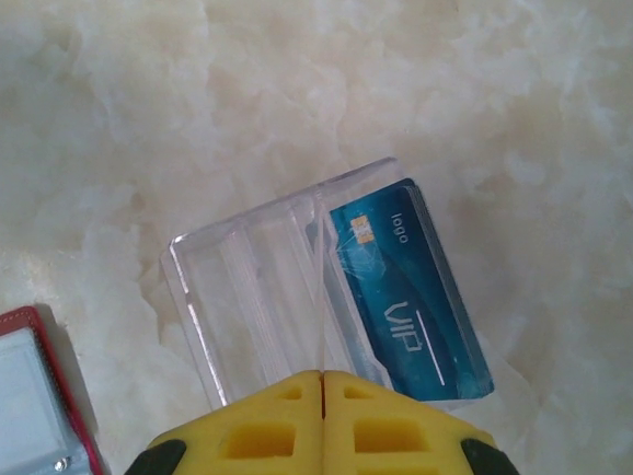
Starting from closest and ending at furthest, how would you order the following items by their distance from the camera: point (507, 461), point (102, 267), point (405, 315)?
1. point (507, 461)
2. point (405, 315)
3. point (102, 267)

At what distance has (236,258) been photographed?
0.227m

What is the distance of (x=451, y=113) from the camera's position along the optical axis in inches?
9.39

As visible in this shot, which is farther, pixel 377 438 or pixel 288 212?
pixel 288 212

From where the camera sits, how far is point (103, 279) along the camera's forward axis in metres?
0.223

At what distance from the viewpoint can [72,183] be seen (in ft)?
0.735

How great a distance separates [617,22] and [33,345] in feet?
1.184

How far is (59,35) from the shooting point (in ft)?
0.745

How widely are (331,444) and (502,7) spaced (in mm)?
265

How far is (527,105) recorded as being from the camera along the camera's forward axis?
0.241 m

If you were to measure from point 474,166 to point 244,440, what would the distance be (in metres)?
0.207

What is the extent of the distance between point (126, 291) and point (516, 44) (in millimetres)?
255

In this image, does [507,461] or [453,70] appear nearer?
[507,461]

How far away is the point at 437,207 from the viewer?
9.27 inches

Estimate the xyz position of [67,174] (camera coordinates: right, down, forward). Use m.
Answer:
(-0.131, -0.033, 0.224)

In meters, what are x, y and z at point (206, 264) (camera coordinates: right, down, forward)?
(-0.057, 0.014, 0.226)

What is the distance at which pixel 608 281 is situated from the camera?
9.42 inches

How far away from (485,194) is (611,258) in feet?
0.266

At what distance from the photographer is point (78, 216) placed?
0.733ft

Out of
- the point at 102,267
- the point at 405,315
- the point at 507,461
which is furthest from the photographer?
the point at 102,267

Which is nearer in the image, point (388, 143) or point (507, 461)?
point (507, 461)

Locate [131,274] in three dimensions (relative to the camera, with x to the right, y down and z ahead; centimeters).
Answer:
(-9.6, 1.9, 22.4)

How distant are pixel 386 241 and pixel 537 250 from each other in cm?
11.5
